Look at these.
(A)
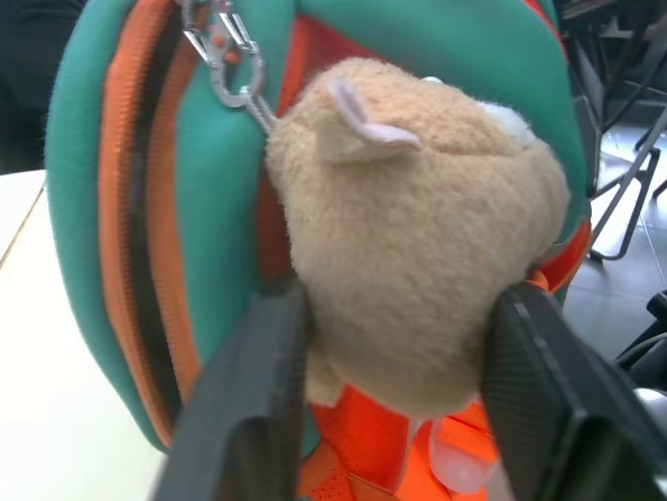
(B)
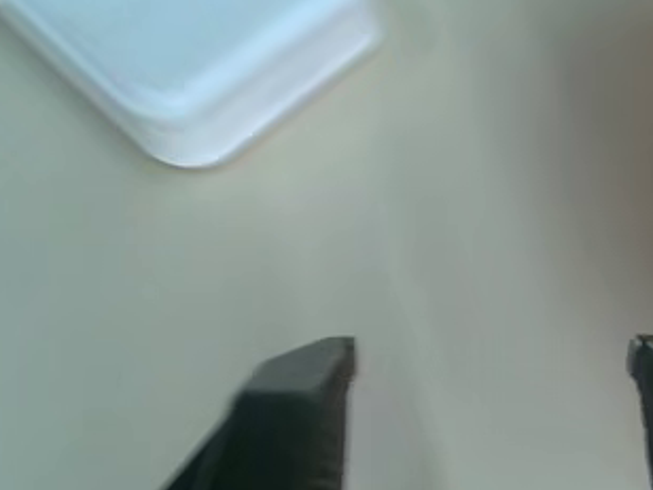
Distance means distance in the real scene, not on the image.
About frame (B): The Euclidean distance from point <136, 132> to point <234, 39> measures 3.4 cm.
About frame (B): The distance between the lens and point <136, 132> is 21.4 cm.
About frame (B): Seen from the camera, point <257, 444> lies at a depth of 7.1 cm.
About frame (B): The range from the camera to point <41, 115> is 24.0 cm.
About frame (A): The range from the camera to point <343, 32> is 9.9 cm.
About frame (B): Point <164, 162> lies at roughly 21.9 cm from the camera.
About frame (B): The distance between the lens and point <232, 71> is 20.3 cm.
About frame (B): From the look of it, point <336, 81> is 23.3 cm from the camera.
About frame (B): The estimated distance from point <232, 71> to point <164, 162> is 3.2 cm.
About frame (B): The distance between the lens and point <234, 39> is 20.5 cm.
